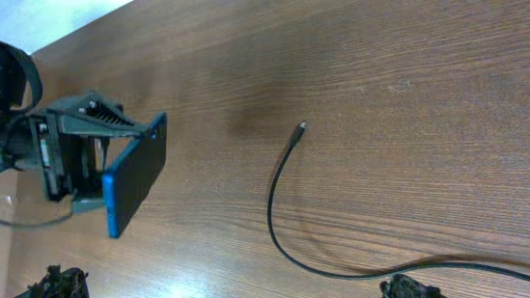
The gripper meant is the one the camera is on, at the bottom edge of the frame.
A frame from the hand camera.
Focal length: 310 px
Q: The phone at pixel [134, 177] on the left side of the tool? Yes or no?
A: yes
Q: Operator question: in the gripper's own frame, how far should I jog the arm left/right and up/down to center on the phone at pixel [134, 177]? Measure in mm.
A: 101 mm to the left, then 57 mm down
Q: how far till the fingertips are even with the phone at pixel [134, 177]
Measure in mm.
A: 196 mm
